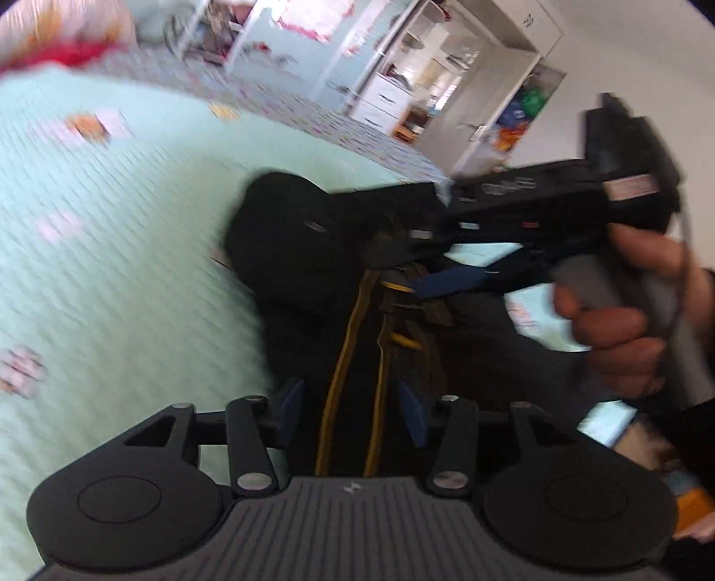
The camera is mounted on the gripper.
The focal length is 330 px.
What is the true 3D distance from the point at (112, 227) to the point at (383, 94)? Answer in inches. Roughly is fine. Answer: Roughly 101 in.
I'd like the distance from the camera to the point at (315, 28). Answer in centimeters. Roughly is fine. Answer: The camera is 168 cm from the point at (315, 28).
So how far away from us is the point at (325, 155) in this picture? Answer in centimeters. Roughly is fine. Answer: I'd estimate 70 cm.
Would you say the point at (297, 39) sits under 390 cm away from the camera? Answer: Yes
